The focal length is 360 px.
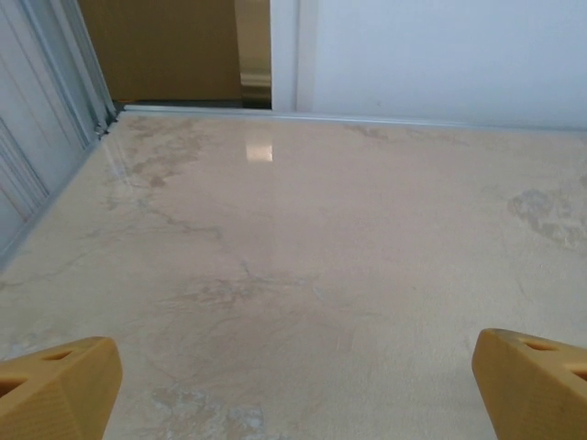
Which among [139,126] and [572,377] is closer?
[572,377]

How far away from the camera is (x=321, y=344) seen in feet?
0.83

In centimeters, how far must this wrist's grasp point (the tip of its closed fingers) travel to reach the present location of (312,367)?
16.3

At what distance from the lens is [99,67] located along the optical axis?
0.46 m

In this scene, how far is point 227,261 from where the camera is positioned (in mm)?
304

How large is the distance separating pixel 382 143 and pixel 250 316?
0.27 m

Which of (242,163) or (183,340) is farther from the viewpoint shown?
(242,163)

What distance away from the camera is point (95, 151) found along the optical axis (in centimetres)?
41.5

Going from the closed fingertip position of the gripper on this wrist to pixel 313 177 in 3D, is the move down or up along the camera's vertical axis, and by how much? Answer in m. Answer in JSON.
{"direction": "up", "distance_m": 0.077}

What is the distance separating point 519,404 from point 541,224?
326mm

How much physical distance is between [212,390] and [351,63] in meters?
0.46

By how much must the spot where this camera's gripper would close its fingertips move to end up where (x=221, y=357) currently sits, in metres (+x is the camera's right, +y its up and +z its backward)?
(-0.048, -0.062, -0.151)

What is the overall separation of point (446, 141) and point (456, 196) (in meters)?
0.10

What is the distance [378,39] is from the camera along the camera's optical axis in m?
0.48

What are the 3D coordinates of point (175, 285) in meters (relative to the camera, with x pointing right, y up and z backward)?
(-0.091, -0.054, -0.286)

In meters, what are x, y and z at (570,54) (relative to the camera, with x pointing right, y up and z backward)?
(0.378, 0.219, -0.476)

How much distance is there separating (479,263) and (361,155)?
176 millimetres

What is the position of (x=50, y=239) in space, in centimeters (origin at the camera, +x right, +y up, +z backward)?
(-21.5, -2.0, -31.8)

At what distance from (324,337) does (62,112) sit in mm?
413

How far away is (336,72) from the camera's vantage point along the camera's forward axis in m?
0.52

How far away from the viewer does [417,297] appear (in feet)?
0.92

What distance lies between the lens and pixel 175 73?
6.307 ft

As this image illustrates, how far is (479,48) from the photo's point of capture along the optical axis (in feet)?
1.57

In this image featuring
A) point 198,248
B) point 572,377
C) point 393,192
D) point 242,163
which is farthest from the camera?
point 242,163

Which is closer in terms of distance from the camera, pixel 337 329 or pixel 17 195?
pixel 337 329

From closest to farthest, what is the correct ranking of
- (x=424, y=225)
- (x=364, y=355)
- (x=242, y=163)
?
(x=364, y=355) < (x=424, y=225) < (x=242, y=163)

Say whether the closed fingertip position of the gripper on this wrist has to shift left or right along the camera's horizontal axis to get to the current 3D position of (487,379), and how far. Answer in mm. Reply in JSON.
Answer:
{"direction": "right", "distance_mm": 48}
